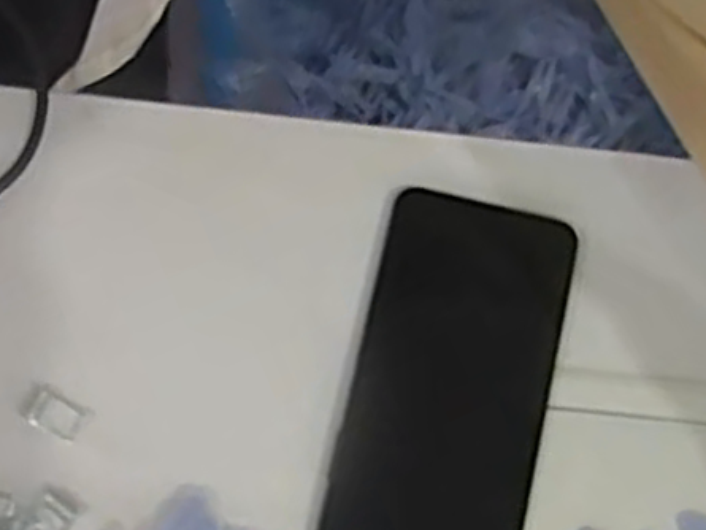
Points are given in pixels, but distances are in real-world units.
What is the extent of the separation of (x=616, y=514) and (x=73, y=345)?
0.22 metres

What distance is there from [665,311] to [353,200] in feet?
0.43

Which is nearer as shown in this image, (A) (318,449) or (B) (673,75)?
(B) (673,75)

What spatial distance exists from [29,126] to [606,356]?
252 mm

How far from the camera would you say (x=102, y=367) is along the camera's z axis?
1.346 ft

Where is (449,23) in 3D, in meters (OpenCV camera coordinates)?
(0.102, -0.261, 1.161)

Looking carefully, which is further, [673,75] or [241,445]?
[241,445]

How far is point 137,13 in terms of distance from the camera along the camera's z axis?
0.58 m

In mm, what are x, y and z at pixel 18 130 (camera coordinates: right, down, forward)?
(-138, -55, 424)

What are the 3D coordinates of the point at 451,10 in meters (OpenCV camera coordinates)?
(0.104, -0.277, 1.170)

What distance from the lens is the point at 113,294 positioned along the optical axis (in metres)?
0.42

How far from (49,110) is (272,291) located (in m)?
0.12

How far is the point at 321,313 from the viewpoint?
0.43 m

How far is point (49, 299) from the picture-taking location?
413mm

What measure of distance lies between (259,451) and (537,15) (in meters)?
0.86

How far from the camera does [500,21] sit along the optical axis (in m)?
1.17

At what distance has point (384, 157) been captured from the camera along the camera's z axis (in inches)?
17.08

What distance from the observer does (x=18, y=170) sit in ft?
1.38

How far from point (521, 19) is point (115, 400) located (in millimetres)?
869

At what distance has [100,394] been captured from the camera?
40.7cm

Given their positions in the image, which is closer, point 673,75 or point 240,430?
point 673,75
